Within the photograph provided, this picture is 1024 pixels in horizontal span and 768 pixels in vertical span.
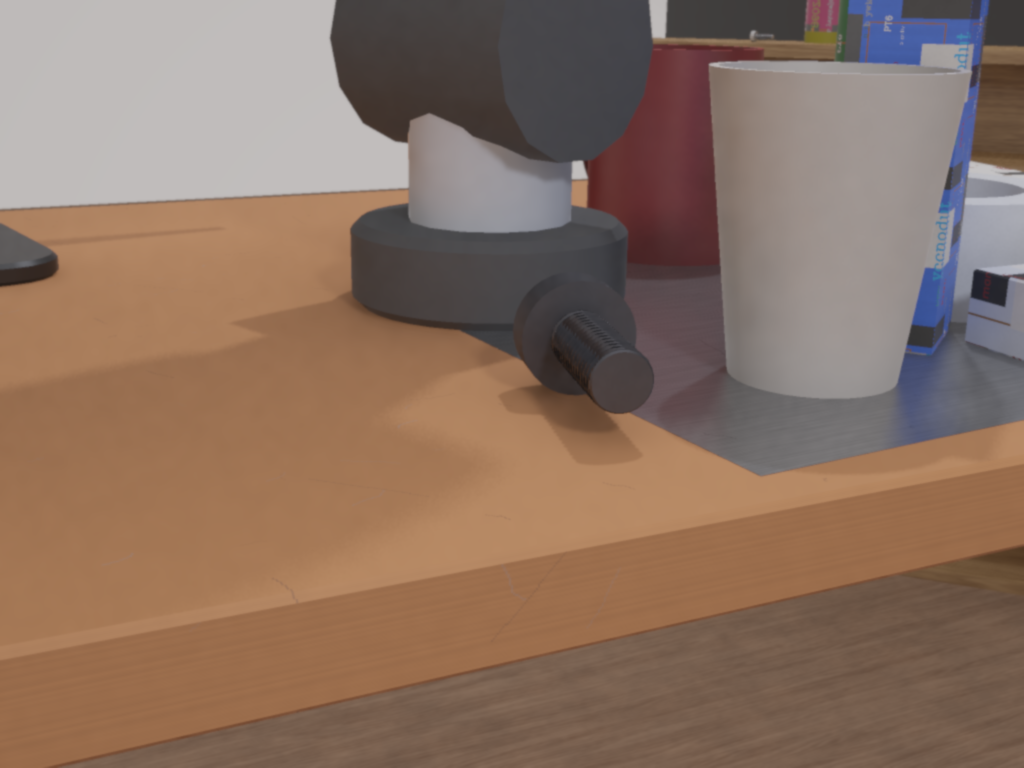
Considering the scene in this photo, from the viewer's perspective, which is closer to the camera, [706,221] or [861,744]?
[706,221]

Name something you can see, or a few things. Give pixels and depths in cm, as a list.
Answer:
- cup [827, 215]: 39.0 cm

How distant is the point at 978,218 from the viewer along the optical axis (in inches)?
19.84

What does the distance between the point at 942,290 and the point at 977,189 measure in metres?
0.139

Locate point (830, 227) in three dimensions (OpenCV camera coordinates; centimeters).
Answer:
(9.8, -4.8, 39.1)

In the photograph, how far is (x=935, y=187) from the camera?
15.68 inches

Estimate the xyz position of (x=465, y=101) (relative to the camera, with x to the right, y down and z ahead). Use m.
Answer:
(-0.017, -0.106, 0.474)

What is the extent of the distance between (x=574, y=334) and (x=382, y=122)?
180mm

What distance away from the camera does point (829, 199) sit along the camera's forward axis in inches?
15.27

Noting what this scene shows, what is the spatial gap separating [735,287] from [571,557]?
15.1 cm

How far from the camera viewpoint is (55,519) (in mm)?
310

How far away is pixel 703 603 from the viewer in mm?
324

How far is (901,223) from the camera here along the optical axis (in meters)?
0.394

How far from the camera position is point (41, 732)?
25.6 cm

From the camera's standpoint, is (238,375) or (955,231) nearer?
(238,375)

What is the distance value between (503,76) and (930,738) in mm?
1118

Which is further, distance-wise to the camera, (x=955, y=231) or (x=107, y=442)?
(x=955, y=231)

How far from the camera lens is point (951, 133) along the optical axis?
1.296 feet
